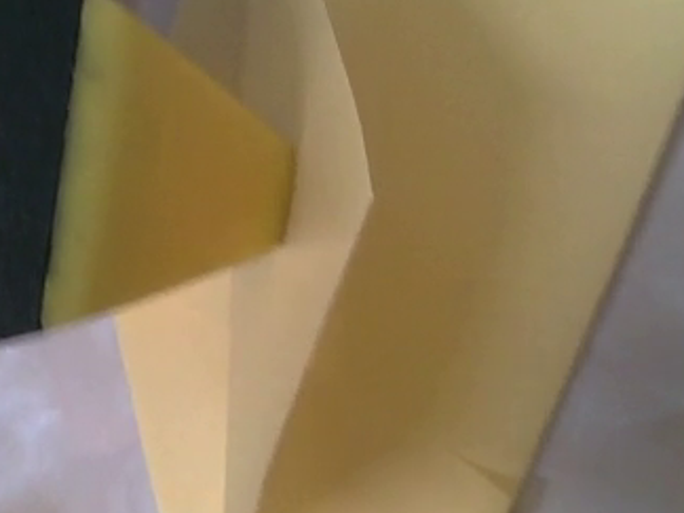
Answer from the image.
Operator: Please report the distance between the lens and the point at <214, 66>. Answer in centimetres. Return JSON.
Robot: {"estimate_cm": 16.0}
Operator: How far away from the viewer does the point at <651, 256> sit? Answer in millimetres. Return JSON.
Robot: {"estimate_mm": 117}
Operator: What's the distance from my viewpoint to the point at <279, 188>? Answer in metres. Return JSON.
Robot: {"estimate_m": 0.115}
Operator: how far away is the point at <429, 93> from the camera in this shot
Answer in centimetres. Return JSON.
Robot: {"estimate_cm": 13.6}
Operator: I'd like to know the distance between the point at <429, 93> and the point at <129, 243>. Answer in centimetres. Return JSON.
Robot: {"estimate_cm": 6.4}
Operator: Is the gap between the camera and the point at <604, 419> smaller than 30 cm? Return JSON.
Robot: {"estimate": true}
